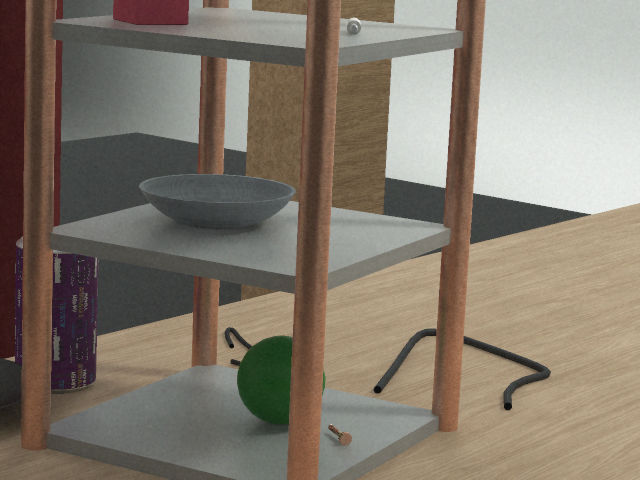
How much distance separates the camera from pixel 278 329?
1.61 m

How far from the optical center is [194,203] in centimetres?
122.7

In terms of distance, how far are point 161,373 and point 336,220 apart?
9.47 inches

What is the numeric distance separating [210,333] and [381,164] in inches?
124.49

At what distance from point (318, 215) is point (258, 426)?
0.25 m

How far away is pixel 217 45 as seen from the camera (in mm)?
1127

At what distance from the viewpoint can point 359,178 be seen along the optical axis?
4.51 metres

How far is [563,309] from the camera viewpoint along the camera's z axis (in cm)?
173.6

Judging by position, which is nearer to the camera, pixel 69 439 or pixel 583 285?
pixel 69 439

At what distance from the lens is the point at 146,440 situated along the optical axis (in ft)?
4.09

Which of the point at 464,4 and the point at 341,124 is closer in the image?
the point at 464,4

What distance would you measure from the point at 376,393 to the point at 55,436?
0.976 feet

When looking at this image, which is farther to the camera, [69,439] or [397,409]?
[397,409]

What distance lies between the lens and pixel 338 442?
1.26 metres

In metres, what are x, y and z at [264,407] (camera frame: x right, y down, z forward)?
(-0.041, 0.124, 1.269)

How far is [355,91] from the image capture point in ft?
14.54

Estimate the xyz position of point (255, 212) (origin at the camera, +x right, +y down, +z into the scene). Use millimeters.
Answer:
(-47, -20, 1241)

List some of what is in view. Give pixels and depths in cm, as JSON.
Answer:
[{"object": "bowl", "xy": [217, 193], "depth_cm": 132.8}]
